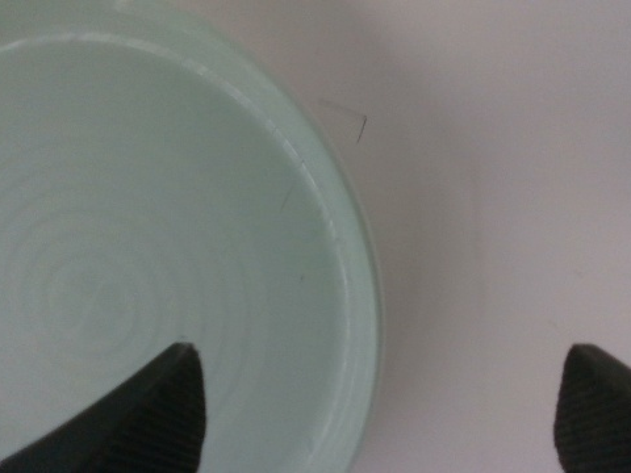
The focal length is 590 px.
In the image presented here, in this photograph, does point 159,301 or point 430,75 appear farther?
point 159,301

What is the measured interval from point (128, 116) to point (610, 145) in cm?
13.6

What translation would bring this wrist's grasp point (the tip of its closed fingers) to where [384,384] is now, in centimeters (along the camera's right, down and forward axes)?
(0.8, 1.3, 6.0)

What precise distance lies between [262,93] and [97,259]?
74mm

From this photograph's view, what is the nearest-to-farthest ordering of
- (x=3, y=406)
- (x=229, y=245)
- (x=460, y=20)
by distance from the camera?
1. (x=460, y=20)
2. (x=229, y=245)
3. (x=3, y=406)

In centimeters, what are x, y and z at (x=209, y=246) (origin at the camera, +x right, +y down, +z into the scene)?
(-3.2, 0.3, 18.0)

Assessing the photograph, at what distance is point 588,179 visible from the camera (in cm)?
15.3

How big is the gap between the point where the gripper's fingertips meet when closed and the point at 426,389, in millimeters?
62

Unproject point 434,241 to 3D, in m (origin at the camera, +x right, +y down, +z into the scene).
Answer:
(0.034, 0.001, 0.167)

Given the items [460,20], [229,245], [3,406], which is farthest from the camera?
[3,406]

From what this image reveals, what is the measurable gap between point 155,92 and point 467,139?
0.091 meters

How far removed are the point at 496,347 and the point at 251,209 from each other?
3.18 inches

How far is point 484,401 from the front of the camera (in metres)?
0.171

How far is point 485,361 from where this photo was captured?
0.169 meters

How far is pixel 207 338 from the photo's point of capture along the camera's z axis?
0.611ft

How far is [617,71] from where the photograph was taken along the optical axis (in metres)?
0.147

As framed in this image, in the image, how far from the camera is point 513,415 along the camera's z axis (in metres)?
0.171

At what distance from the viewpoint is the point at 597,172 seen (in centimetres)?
15.3

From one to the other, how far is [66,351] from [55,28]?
0.101 meters

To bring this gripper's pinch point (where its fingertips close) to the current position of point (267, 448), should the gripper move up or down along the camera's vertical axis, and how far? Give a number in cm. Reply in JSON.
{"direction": "down", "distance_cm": 3.5}

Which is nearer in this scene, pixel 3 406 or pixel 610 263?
pixel 610 263

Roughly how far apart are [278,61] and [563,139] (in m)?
0.080

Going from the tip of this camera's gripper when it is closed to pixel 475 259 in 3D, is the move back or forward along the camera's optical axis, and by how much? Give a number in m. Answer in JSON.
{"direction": "forward", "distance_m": 0.047}

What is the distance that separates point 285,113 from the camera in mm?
167

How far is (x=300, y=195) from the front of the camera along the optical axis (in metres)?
0.171

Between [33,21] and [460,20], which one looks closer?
[460,20]

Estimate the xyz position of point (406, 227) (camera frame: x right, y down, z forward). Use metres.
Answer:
(0.026, -0.002, 0.168)
